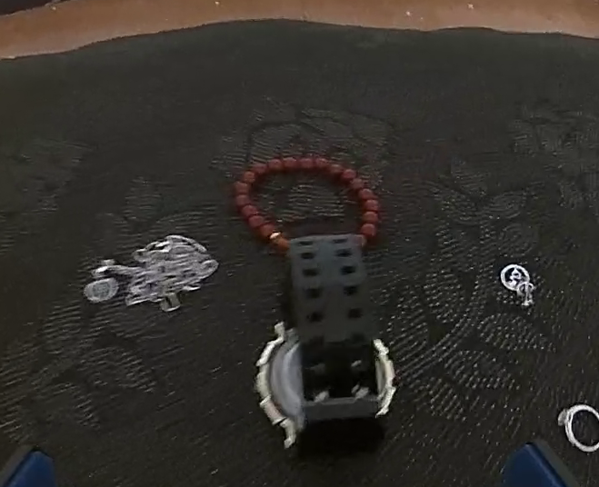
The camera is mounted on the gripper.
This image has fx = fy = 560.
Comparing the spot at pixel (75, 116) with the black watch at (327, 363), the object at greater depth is the spot at pixel (75, 116).
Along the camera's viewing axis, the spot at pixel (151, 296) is 0.23 meters out.
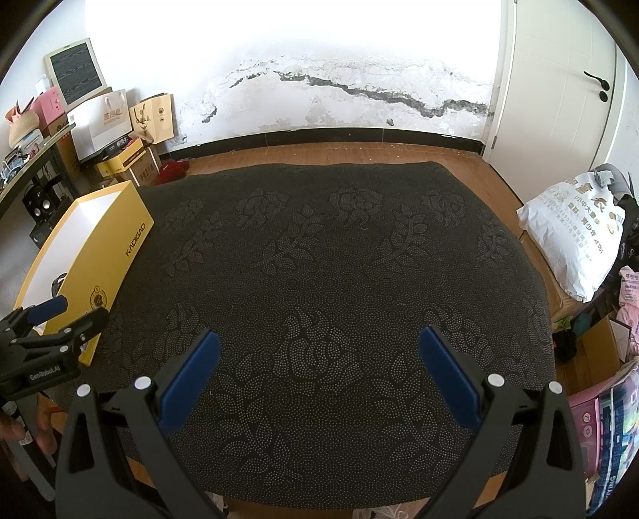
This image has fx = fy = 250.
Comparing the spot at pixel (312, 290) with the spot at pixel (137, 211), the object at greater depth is the spot at pixel (137, 211).
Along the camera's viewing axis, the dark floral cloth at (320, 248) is 0.34 meters out.
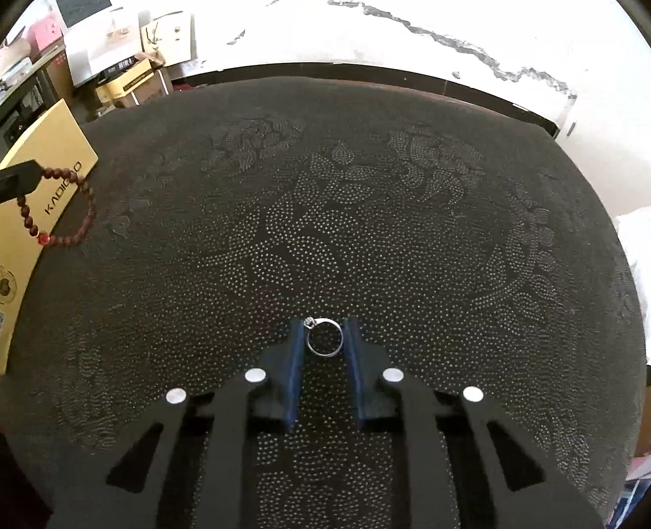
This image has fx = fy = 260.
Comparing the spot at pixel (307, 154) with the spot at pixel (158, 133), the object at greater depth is the spot at pixel (158, 133).
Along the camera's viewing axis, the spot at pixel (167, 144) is 0.21 meters out.
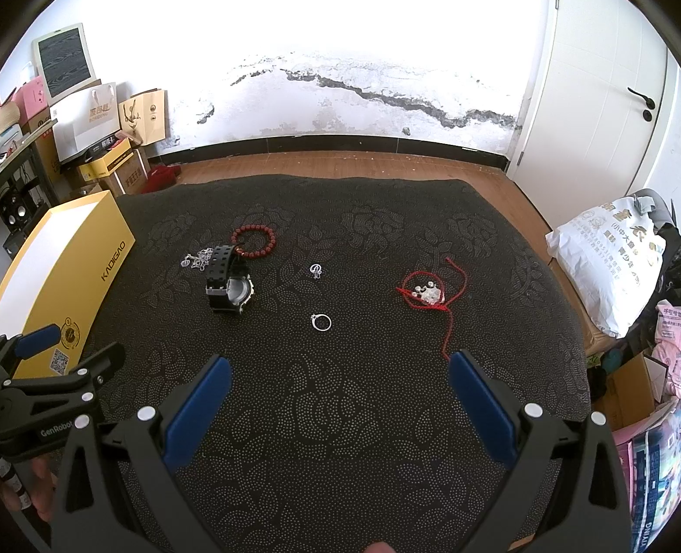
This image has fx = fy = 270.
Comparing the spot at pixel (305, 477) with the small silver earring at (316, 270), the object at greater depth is the small silver earring at (316, 270).
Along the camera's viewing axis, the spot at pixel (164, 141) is 1.33 meters out.
